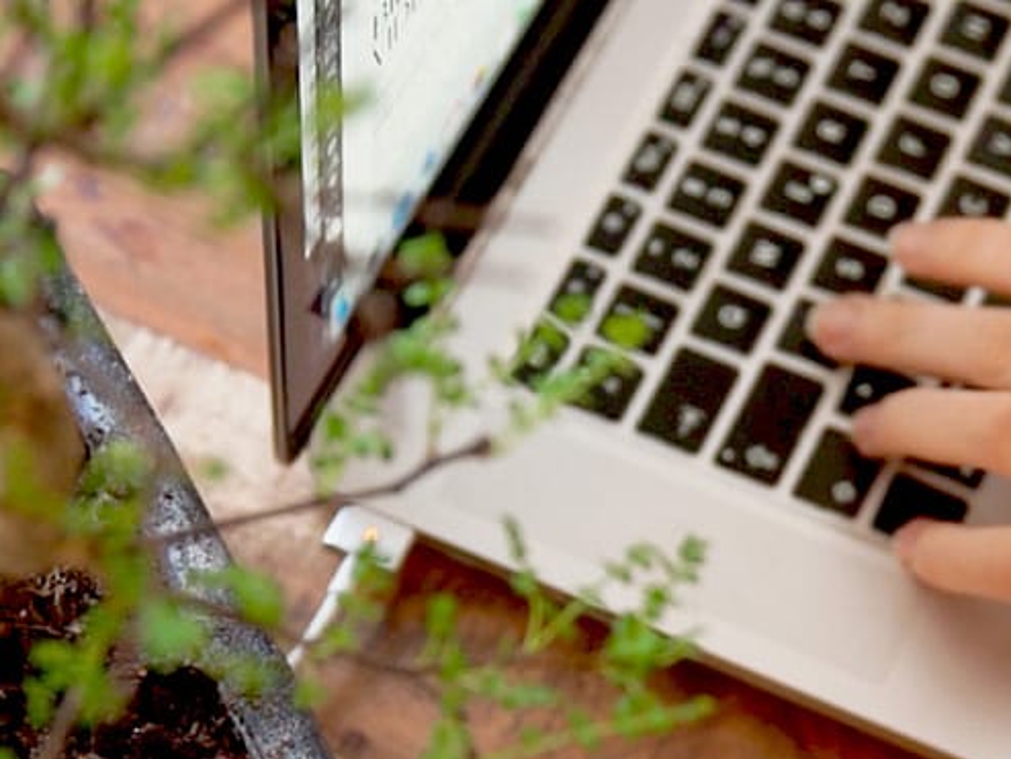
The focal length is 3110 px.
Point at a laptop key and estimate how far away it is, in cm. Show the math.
Position in the image: (770, 424)
Edge pixels: (741, 473), (799, 375)
Apparent size = √((799 − 741)² + (473 − 375)²) = 114 px
Actual size ≈ 2.8 cm
Distance = focal length × actual size ÷ apparent size = 3110 × 2.8 ÷ 114 = 76.4 cm
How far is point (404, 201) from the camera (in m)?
0.721
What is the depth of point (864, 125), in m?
0.816
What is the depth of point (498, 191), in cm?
78.8
